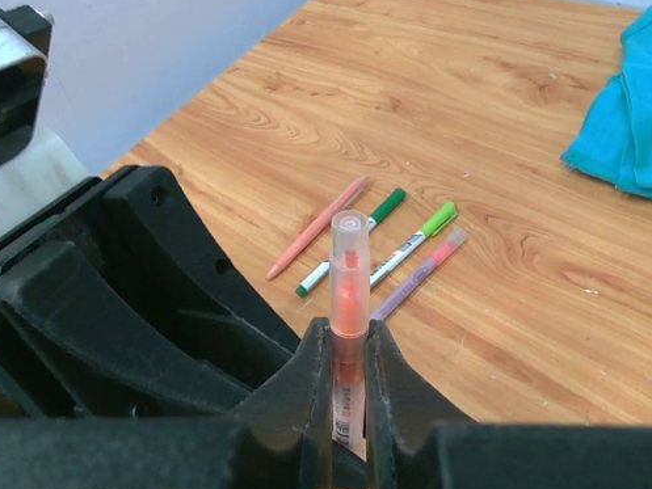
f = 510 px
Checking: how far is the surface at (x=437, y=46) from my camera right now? Maybe 62.9 cm.
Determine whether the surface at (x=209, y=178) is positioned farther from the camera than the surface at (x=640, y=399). Yes
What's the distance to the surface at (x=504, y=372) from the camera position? 36.3 cm or so.
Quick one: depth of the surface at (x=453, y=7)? About 67.0 cm.
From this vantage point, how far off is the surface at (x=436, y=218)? 45.6 cm or so.
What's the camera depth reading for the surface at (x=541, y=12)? Looks like 60.7 cm.
